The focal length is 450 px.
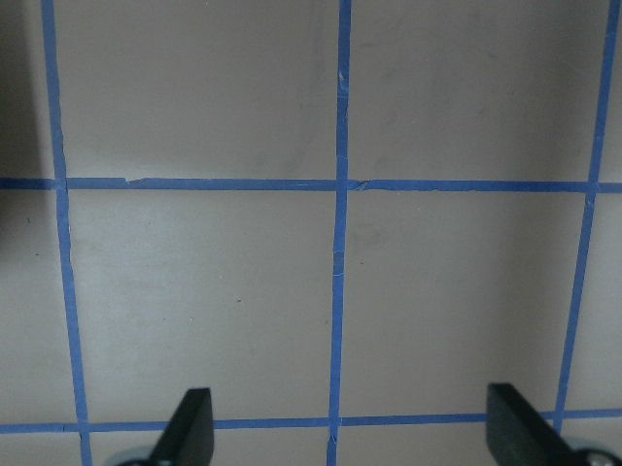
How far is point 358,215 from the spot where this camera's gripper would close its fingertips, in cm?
28.2

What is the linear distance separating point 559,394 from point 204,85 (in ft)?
1.58

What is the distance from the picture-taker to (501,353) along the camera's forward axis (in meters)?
0.47

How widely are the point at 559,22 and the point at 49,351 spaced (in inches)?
22.55

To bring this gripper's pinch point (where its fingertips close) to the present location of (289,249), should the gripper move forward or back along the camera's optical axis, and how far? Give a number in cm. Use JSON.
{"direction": "forward", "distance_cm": 27.3}

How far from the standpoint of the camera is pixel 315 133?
412 millimetres

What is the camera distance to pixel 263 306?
0.44 metres

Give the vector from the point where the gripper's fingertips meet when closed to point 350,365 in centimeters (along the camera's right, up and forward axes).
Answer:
(2.4, -8.0, 30.2)

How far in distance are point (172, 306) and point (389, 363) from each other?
0.742 feet

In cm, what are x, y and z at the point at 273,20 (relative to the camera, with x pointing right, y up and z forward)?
(-3.8, 18.2, 39.0)

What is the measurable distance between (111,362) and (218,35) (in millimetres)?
328

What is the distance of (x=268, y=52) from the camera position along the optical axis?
395 mm

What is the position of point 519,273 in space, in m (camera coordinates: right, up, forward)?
(0.204, -0.044, 0.453)

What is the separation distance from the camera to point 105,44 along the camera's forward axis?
384 millimetres

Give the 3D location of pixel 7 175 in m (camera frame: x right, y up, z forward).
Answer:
(-0.278, 0.049, 0.401)

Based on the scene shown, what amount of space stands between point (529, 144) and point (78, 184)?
16.56 inches

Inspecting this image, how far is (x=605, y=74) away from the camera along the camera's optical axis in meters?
0.42

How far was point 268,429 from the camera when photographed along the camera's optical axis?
0.47 m

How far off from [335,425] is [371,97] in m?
0.34

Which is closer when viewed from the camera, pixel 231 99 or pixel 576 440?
pixel 231 99

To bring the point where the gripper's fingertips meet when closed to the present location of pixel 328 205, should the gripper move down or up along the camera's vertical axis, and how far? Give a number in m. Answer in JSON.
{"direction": "up", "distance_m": 0.083}

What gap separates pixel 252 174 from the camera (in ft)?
1.36

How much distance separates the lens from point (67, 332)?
0.43 meters
